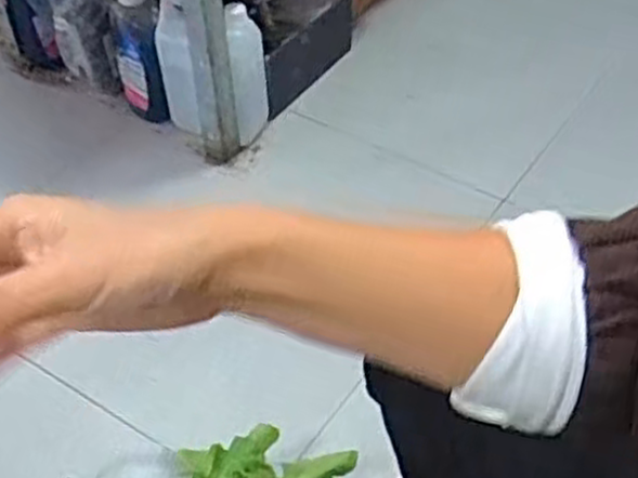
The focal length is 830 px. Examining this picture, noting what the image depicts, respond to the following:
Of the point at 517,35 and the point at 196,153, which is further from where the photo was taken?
the point at 517,35

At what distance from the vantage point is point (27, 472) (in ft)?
3.132

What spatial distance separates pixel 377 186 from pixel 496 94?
0.437 meters

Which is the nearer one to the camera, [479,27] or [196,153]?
[196,153]

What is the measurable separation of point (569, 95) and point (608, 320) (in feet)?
4.500

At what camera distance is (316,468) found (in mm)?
782

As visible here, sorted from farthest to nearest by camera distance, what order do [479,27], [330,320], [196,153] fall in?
[479,27], [196,153], [330,320]

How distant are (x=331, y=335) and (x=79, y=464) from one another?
27.96 inches

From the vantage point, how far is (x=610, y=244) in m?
0.327

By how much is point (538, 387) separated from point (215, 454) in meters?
0.520

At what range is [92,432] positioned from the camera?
96.0 centimetres

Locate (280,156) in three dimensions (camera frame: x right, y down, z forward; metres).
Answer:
(-0.058, -0.125, 1.281)

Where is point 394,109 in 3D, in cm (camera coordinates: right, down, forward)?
(13.0, -21.6, 141.0)

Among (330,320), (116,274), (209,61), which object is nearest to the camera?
(116,274)

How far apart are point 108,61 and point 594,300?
1.147 m

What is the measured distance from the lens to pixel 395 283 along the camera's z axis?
1.068 ft

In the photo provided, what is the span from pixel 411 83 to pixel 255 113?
33.1cm

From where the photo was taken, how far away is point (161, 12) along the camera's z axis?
1.215m

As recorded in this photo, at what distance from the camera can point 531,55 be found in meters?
1.649

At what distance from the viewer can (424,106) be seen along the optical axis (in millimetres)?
1445

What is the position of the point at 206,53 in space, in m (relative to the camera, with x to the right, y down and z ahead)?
(-0.147, -0.244, 1.124)

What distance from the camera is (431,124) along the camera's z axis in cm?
143.9
